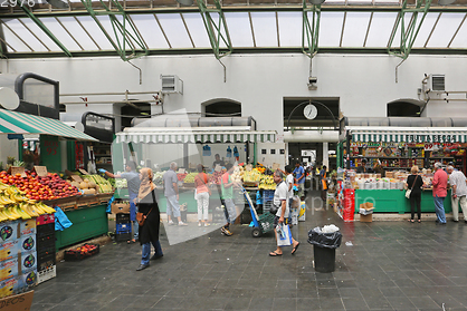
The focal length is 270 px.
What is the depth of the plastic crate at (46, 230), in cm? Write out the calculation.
Endpoints: (36, 233), (54, 230)
Actual size: about 33.7 cm
Size in pixels = sqrt((54 - 36)^2 + (233 - 230)^2) = 18 px
Depth = focal length * actual size / size in pixels = 270 * 33.7 / 18 = 505.5 cm
